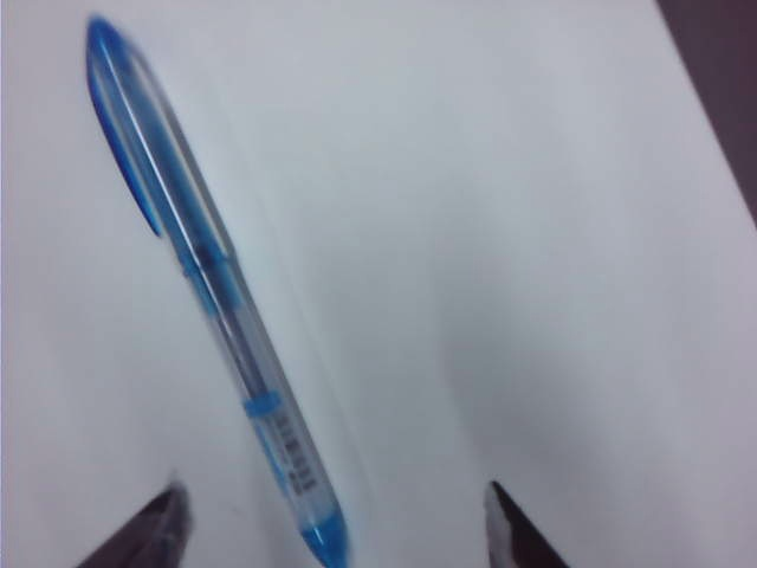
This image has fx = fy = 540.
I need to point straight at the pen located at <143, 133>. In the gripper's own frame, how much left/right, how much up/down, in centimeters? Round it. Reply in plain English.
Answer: To line the gripper up with the pen located at <143, 133> in its own frame, it should move 6 cm left and 4 cm up.
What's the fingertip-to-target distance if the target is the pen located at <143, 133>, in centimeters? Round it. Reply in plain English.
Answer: The pen located at <143, 133> is located 10 cm from the end effector's fingertips.
